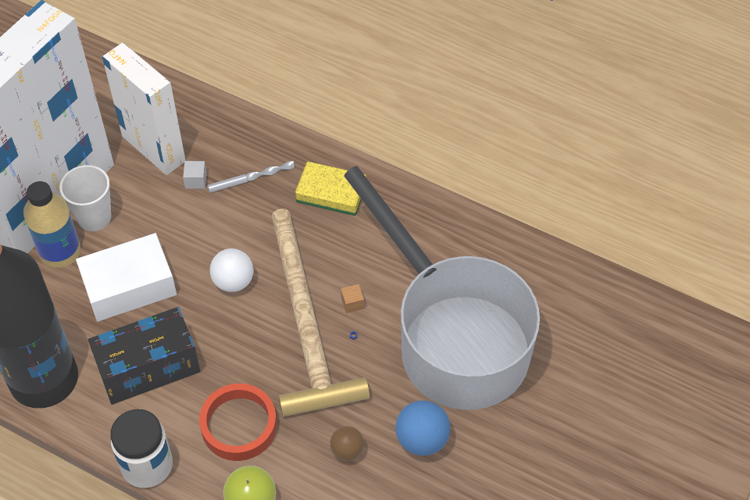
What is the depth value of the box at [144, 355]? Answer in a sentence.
Measured from the camera, the box at [144, 355] is 1.66 metres away.
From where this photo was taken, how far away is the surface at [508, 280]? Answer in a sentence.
Relative to the camera, the surface at [508, 280] sits at a depth of 1.71 metres.
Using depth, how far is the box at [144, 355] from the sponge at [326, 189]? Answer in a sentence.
The vector from the box at [144, 355] to the sponge at [326, 189] has a length of 0.36 metres.
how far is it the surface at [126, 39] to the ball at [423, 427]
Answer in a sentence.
The distance from the surface at [126, 39] to the ball at [423, 427] is 1.57 metres.
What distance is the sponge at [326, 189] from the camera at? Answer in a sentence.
The estimated depth of the sponge at [326, 189] from the camera is 1.85 metres.
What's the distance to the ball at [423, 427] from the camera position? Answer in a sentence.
The camera is separated from the ball at [423, 427] by 1.61 metres.
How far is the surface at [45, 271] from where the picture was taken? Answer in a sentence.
Judging by eye, the surface at [45, 271] is 1.80 metres from the camera.
